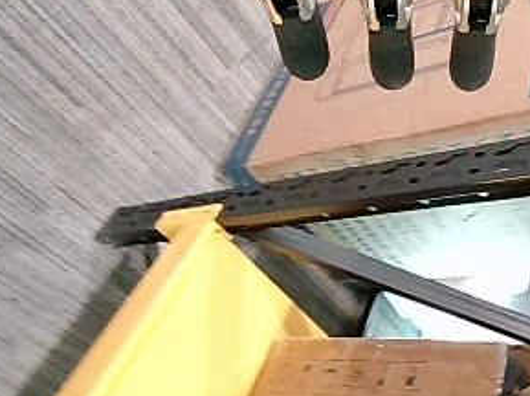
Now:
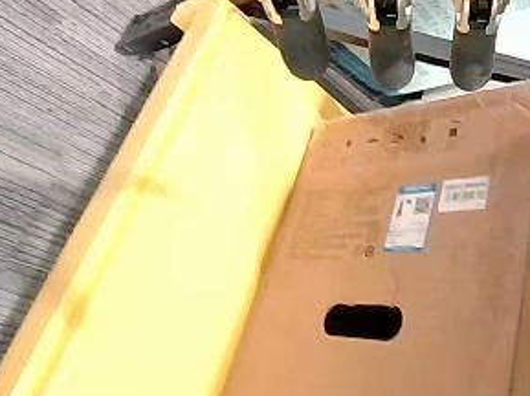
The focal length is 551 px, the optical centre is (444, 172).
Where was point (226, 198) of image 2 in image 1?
out of view
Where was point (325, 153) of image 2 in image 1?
[281, 373]
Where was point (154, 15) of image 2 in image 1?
[141, 213]
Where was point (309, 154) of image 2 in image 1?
[265, 369]
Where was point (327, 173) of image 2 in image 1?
out of view
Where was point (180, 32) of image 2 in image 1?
[163, 237]
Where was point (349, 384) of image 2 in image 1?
out of view
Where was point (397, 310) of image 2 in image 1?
out of view
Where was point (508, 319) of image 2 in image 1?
out of view
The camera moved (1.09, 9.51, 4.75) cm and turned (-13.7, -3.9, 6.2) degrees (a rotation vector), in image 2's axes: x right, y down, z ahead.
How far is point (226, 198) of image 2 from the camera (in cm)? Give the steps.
In image 1: out of view, so can't triangulate
Estimated depth ~ 49.5 cm
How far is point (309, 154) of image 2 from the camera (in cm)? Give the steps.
In image 1: (265, 369)
Lens distortion: small
With the camera's turn undone = (265, 369) rotated by (13.7, 3.9, -6.2) degrees = (328, 242)
Shift in y = 242 - 154 = 88 px
Pixels from centre = 242 - 172 = 70 px
Depth = (focal length * move down - pixels from centre * move ahead) / shift = (551 * 9.51 - 70 * 4.75) / 88 = (5240.01 - 332.5) / 88 = 4907.51 / 88 = 55.8 cm
